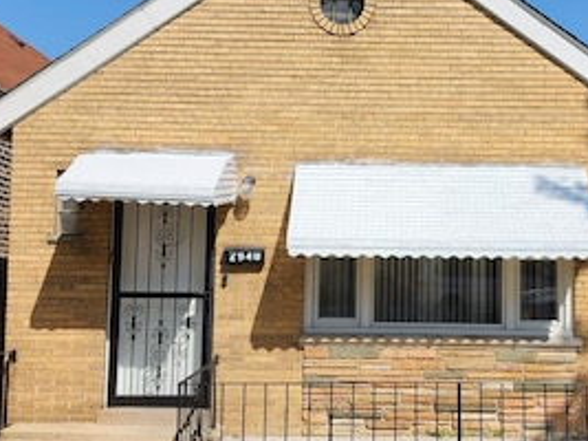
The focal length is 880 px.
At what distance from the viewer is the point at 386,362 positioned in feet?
30.6

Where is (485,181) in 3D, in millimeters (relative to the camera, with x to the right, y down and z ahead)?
(2052, -412, 9239)

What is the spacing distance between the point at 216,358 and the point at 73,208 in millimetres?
2198

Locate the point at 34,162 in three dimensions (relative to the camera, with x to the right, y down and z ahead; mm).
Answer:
(-2796, -642, 9870)

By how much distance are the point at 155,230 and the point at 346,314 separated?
7.85 feet

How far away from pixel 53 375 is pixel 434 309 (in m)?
4.13

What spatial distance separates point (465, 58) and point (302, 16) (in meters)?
1.87

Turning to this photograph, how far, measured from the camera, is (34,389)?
9.76 m

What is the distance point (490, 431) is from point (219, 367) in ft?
9.67

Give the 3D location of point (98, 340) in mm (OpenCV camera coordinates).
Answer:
(-2079, 1280, 9753)

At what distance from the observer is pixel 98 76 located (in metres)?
9.87

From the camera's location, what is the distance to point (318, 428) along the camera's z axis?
9.42m

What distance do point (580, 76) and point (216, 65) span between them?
158 inches

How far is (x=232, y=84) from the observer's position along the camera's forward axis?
9767 mm

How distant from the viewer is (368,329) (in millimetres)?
9446

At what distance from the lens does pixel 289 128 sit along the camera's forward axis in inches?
382

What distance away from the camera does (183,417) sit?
9.55m

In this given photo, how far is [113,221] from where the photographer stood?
9970 millimetres
